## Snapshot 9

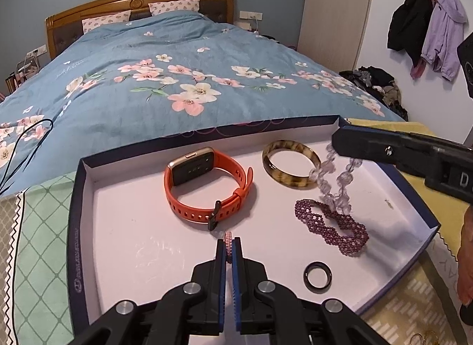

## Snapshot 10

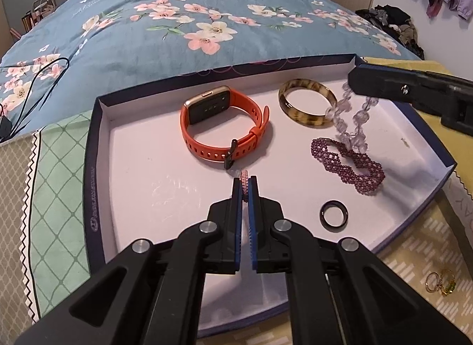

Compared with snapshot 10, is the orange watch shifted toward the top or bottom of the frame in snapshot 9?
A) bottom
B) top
A) bottom
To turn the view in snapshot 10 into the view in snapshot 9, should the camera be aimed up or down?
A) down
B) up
B) up
